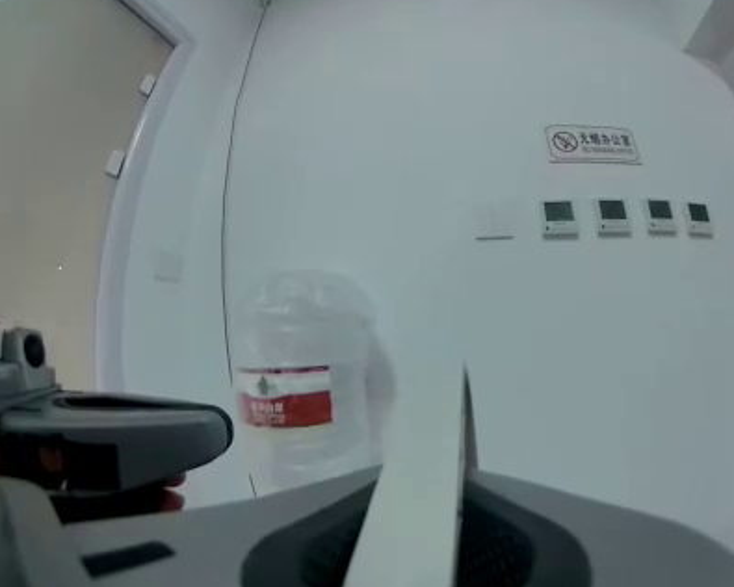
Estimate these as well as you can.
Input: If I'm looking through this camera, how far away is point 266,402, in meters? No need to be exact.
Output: 0.44 m
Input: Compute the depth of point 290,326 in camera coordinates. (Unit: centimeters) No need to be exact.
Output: 45 cm
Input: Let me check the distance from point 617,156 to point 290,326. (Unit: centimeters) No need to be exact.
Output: 84 cm
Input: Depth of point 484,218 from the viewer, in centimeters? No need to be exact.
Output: 61 cm
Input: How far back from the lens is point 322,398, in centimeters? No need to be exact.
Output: 45 cm
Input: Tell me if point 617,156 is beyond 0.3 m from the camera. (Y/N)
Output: Y
